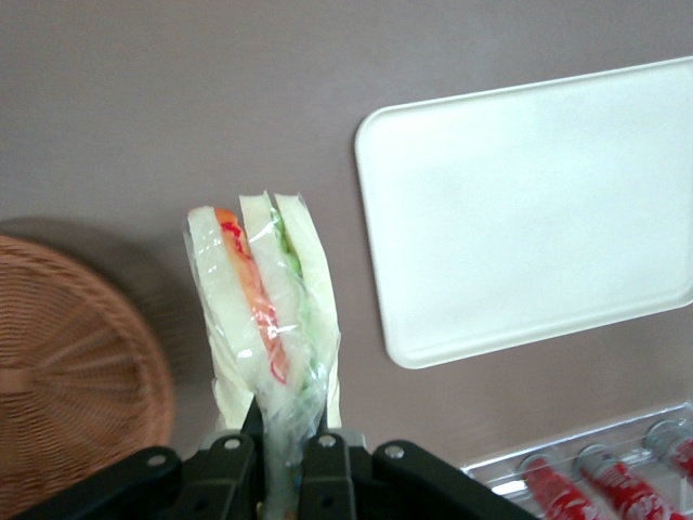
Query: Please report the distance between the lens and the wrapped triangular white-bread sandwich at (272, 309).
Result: The camera is 141 mm from the wrapped triangular white-bread sandwich at (272, 309).
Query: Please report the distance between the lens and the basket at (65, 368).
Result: The camera is 391 mm from the basket at (65, 368).
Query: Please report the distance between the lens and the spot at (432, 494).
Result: The camera is 93 mm from the spot at (432, 494).
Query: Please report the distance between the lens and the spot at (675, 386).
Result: The camera is 516 mm from the spot at (675, 386).
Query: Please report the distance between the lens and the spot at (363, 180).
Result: The camera is 396 mm from the spot at (363, 180).
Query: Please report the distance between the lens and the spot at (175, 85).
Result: The camera is 358 mm from the spot at (175, 85).
